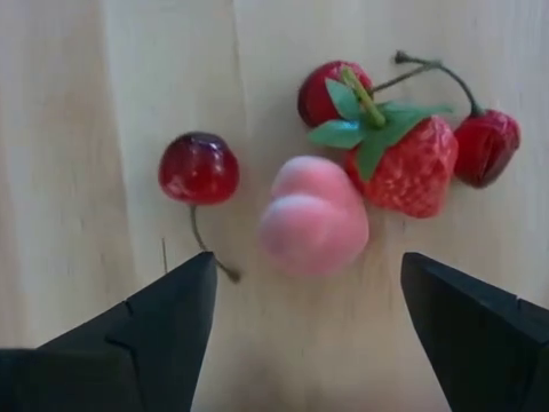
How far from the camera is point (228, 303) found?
134mm

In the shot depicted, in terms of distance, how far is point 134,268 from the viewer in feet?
0.45

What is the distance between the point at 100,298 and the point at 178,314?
78mm

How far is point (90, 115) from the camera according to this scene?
136mm

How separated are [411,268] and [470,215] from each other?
0.133ft

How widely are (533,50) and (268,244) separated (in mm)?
109

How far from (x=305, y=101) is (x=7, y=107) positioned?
110 mm

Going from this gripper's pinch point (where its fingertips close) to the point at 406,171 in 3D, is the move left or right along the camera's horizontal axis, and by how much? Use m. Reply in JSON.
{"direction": "right", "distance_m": 0.022}

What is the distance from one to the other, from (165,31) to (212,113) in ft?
0.11

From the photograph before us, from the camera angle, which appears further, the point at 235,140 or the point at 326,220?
the point at 235,140

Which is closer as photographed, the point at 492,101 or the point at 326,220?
the point at 326,220

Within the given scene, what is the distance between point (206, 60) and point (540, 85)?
0.11 m

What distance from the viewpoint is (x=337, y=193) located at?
4.04 inches

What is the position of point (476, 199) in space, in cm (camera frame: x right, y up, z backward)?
(6.9, 0.2, -12.4)

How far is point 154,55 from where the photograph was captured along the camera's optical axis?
13.4 centimetres

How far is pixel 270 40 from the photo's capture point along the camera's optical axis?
0.423 ft

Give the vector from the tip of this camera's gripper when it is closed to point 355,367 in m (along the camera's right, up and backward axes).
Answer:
(0.015, -0.039, -0.023)

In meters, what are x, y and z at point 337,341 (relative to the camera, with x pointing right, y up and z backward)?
(0.023, -0.048, -0.131)

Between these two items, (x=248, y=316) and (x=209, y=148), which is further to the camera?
(x=248, y=316)

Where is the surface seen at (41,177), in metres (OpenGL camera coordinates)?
(-0.085, 0.010, -0.138)

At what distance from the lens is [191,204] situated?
0.392ft

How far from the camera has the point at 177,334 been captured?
2.94 inches

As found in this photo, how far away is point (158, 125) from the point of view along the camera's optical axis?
0.440 feet

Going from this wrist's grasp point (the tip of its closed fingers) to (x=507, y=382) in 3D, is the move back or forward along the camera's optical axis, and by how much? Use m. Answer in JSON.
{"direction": "back", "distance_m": 0.044}

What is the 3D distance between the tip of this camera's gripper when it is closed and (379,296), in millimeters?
34
